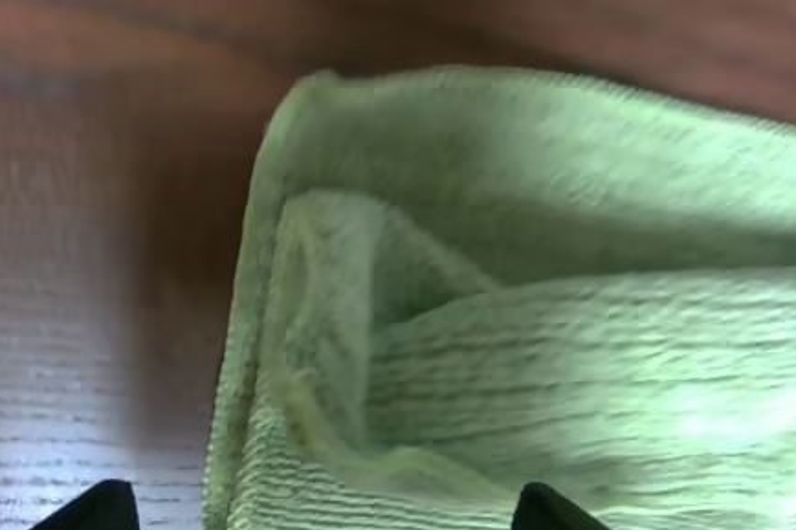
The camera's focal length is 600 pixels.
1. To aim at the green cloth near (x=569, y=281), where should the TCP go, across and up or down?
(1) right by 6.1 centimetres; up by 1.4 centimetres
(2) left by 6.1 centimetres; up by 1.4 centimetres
1
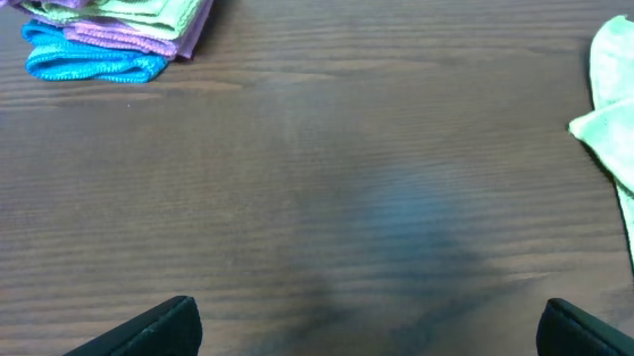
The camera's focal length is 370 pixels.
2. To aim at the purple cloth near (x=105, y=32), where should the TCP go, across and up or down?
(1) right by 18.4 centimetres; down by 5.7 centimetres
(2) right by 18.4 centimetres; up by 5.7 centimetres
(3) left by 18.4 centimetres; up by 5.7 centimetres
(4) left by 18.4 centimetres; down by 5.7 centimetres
3
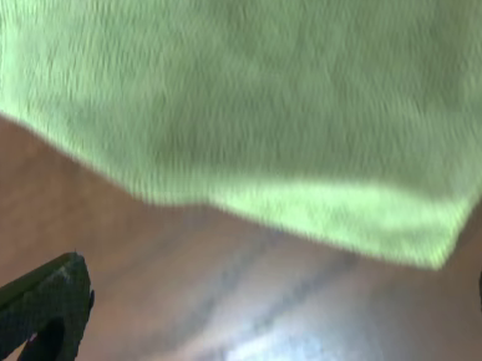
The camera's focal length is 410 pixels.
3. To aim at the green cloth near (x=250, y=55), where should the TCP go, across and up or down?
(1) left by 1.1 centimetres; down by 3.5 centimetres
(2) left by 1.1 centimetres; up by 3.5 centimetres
2
